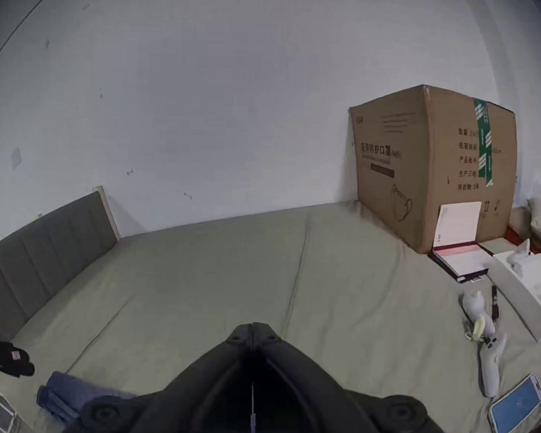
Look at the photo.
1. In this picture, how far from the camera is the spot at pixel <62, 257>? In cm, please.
69.2 centimeters
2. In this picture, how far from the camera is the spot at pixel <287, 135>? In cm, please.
102.7 centimeters
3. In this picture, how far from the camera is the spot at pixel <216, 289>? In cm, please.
55.1 centimeters
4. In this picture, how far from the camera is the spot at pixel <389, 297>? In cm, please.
42.6 centimeters
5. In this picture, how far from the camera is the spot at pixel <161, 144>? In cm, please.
102.7 centimeters
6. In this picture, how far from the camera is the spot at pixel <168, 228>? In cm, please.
115.9 centimeters
